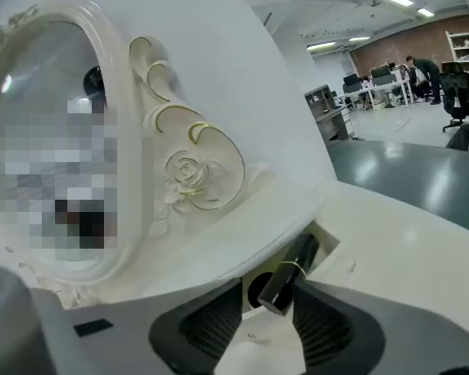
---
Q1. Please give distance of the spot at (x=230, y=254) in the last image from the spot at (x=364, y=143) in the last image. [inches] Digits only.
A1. 117.9

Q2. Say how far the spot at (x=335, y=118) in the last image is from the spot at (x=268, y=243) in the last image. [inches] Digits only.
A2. 149.8

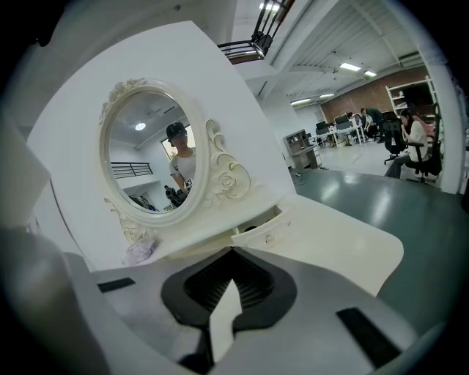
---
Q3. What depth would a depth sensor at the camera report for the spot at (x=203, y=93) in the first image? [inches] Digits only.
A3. 9.1

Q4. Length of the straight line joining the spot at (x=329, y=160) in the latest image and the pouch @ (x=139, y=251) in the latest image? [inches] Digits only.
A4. 176.5

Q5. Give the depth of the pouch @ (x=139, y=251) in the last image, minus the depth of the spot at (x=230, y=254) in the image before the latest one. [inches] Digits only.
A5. 5.4

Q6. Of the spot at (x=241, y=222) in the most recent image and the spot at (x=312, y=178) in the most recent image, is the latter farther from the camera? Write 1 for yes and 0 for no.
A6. 1

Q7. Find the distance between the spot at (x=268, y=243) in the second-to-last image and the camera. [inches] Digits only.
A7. 5.8

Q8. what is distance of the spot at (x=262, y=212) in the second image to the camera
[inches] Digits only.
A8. 11.7

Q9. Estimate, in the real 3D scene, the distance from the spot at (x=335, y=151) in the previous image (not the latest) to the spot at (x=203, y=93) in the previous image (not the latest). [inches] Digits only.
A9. 113.4

